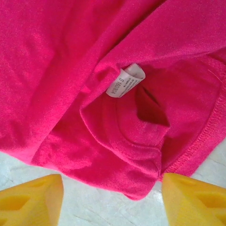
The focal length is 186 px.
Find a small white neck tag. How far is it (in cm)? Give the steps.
Pixel: (125, 80)
Endpoints: (107, 94), (140, 68)
Span in the image = sqrt((140 - 107)^2 + (94 - 68)^2) = 42 px
Physical span ≈ 3.1 cm
Depth = focal length * physical span / span in the image = 186 * 3.1 / 42 = 13.7 cm
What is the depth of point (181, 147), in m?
0.15
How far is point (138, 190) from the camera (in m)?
0.16
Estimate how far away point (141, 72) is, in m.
0.13
